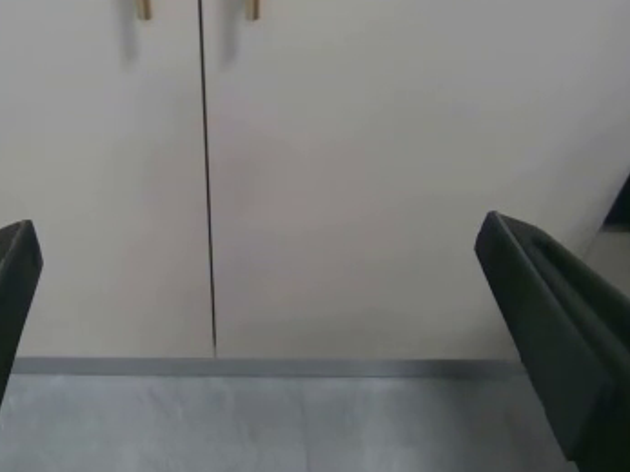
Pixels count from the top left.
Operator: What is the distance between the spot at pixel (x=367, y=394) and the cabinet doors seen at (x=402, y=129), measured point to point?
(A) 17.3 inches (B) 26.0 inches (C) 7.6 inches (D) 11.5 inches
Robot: A
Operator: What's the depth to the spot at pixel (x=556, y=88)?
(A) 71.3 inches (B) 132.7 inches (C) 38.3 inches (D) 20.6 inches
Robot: D
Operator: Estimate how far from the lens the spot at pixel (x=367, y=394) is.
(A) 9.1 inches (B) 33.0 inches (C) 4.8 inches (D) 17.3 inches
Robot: B
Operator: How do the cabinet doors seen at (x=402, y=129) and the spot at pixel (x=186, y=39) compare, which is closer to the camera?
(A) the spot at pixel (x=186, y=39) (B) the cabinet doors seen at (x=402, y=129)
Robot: A
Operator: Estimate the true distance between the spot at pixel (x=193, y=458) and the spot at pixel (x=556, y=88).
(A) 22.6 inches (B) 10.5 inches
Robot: A
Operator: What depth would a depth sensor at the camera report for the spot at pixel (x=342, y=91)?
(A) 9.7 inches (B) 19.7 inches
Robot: B
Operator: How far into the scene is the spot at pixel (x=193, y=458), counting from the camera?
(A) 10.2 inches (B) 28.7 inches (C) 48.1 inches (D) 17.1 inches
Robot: B
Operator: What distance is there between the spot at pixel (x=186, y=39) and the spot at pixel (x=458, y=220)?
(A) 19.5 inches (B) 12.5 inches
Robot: B
